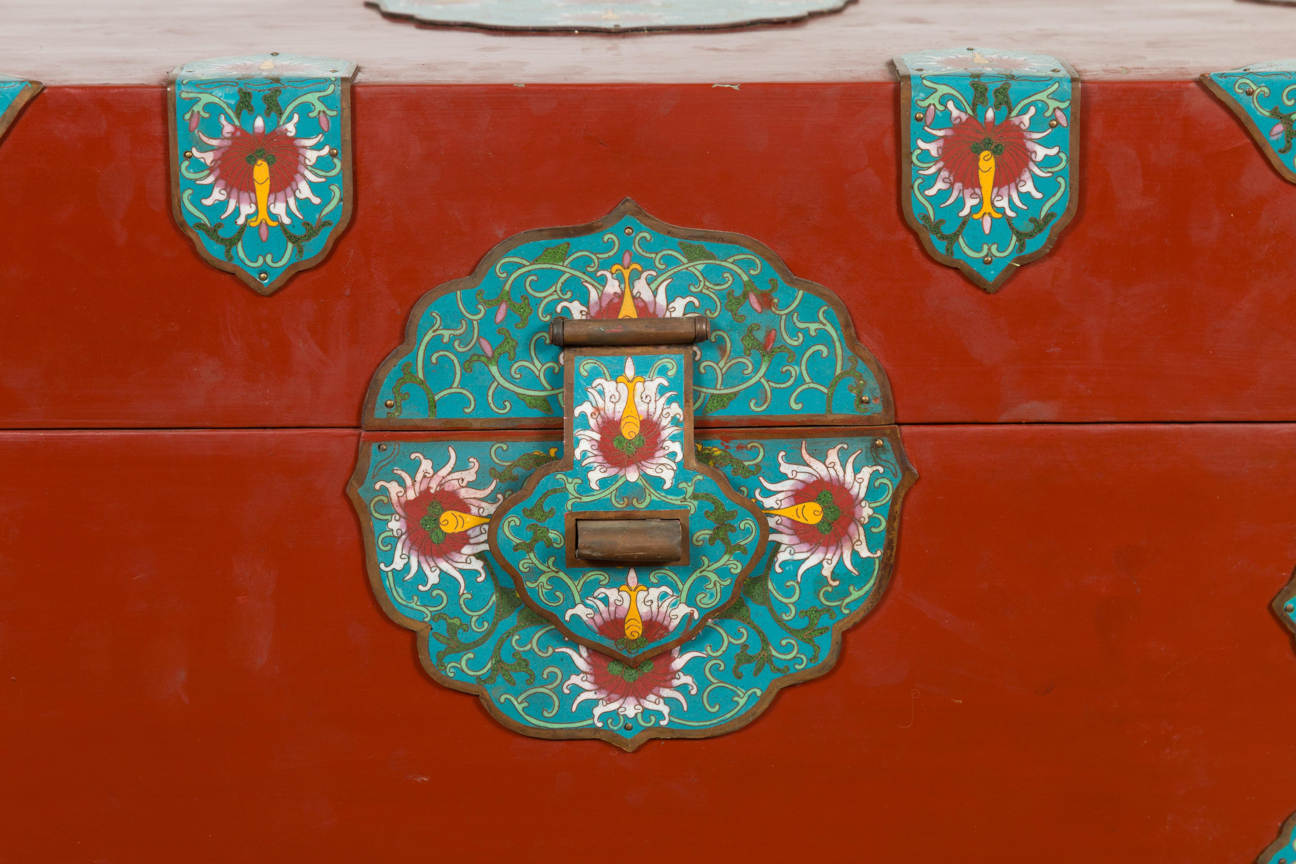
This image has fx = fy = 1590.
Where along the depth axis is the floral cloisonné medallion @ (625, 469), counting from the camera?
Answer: 70.6 cm.
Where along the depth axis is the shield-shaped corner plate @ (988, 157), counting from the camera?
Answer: 69.8 cm.
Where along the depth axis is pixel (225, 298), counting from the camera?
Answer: 70.4 cm.
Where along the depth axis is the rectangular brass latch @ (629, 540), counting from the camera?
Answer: 69.6 cm.
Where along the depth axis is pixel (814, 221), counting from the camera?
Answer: 70.6 cm.
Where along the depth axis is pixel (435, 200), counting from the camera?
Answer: 70.2 cm.
